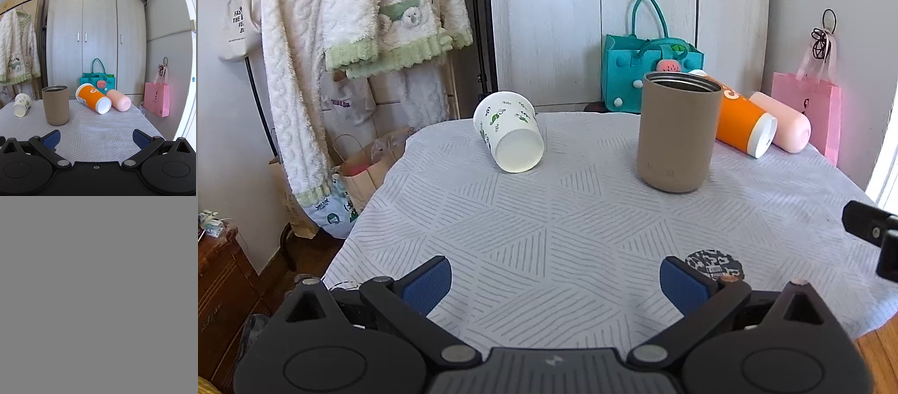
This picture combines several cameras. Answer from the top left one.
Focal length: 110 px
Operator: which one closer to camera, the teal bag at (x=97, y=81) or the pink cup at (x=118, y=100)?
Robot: the pink cup
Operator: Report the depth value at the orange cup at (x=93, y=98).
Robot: about 38.2cm
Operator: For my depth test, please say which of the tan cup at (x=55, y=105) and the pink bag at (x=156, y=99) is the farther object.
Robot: the pink bag
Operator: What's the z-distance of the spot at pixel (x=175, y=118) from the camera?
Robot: about 70.1cm
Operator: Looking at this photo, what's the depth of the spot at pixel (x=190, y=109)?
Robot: about 61.3cm
